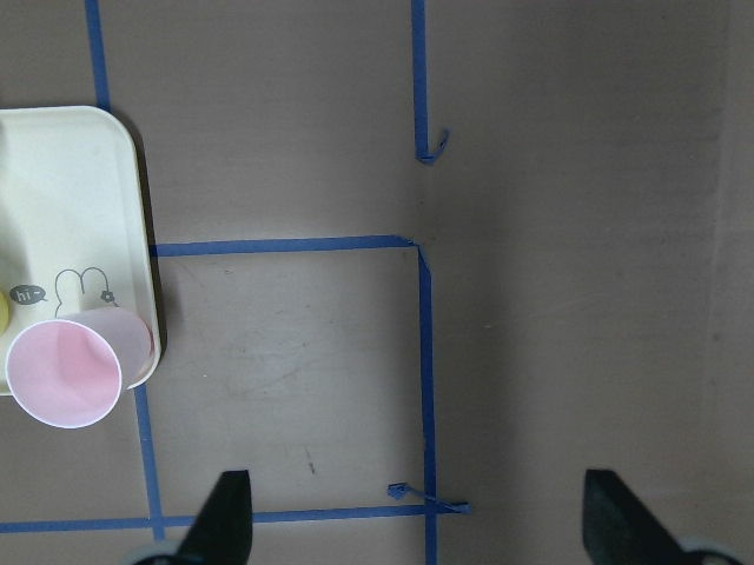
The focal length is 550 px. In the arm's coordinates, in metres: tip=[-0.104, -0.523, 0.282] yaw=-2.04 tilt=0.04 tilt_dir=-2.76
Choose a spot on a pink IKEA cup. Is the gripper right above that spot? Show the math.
Pink IKEA cup: at (72, 364)
Where the gripper would land: (386, 305)
Error right in the image ≈ -0.246 m
Error up in the image ≈ -0.035 m
Image right, in the arm's axes = (cos(yaw), sin(yaw)) = (cos(-2.04), sin(-2.04)) = (-0.452, -0.892)
Image up, in the arm's axes = (-sin(yaw), cos(yaw)) = (0.892, -0.452)
Move = error right × image right + error up × image up = -0.246 × (-0.452, -0.892) + (-0.035) × (0.892, -0.452) = (0.080, 0.235) m
Target = tip + move = (-0.104, -0.523) + (0.080, 0.235) = (-0.024, -0.288) m
Length of the move = √(0.080² + 0.235²) = 0.248 m
Lined up (within 0.02 m)? 0.248 ≥ 0.02, so no
